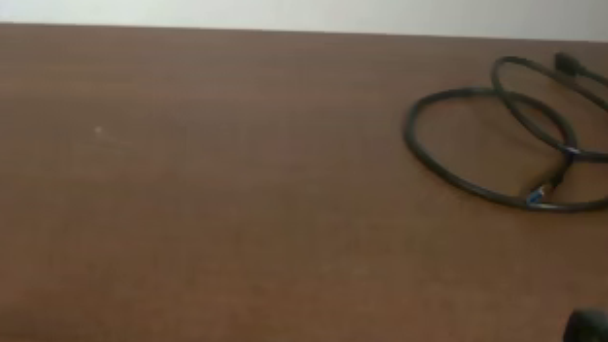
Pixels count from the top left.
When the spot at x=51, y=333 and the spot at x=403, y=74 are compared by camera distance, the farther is the spot at x=403, y=74.
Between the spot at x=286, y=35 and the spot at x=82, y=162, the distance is 26cm.
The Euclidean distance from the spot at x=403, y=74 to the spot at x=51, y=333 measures 36cm.
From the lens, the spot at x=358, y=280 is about 35cm away.
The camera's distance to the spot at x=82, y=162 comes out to 42cm.
